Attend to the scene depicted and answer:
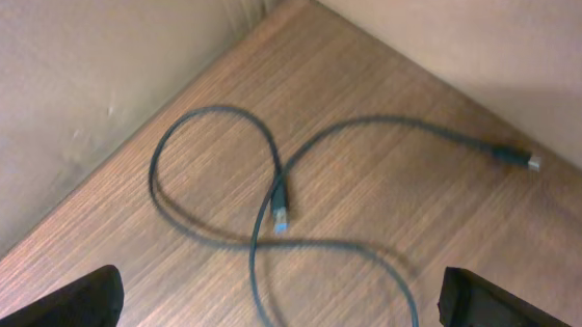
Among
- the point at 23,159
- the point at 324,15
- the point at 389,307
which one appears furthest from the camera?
the point at 324,15

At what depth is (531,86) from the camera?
234mm

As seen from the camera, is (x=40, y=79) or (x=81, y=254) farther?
(x=81, y=254)

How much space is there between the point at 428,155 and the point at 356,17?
0.484 feet

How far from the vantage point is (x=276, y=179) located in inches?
11.07

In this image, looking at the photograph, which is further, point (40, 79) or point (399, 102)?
point (399, 102)

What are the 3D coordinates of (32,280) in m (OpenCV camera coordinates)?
(-0.219, 0.100, 0.281)

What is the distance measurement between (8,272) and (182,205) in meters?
0.162

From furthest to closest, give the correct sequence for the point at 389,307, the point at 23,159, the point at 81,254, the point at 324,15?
the point at 324,15 > the point at 81,254 > the point at 23,159 > the point at 389,307

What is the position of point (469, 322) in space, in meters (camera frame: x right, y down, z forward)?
(0.045, 0.040, 0.085)

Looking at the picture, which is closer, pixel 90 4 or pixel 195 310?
pixel 90 4

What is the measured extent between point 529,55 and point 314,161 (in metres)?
0.165

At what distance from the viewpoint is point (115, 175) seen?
303 mm

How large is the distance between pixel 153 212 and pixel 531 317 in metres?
0.276

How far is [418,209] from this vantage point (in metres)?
0.261

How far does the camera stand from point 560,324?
65mm

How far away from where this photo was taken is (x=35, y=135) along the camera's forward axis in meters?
0.257

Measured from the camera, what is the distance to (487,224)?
25.1 centimetres

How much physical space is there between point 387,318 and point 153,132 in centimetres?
25.2

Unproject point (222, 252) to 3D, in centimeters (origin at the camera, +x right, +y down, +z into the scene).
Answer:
(-5.4, 7.1, 26.9)

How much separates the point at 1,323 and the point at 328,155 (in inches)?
9.50

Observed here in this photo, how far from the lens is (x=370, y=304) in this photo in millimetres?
244

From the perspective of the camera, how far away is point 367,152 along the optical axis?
281mm
